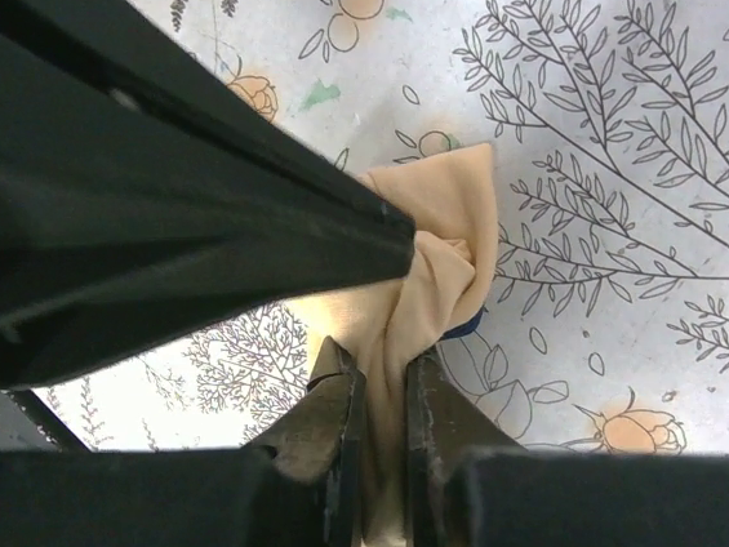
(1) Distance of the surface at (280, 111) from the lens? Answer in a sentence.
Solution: It's 16.0 cm away.
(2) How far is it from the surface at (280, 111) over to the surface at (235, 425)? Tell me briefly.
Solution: approx 10.4 cm
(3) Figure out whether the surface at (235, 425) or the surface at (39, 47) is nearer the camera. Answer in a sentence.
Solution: The surface at (39, 47) is nearer the lens.
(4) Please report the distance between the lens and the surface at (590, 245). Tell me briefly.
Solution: 13.3 cm from the camera.
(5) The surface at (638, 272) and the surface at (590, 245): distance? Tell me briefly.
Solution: roughly 1.3 cm
